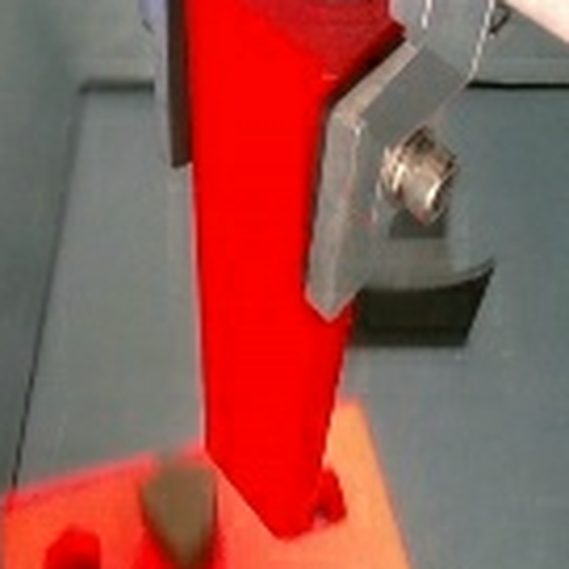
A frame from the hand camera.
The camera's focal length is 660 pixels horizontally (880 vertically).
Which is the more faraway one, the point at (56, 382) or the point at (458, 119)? The point at (458, 119).
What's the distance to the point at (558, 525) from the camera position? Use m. 0.450 meters.
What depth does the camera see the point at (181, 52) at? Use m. 0.144 meters.
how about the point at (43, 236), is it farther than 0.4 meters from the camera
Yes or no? Yes.
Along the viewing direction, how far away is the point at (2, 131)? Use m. 0.515 meters.
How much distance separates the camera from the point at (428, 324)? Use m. 0.491 meters.
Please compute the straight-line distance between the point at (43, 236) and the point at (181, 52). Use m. 0.411 meters.
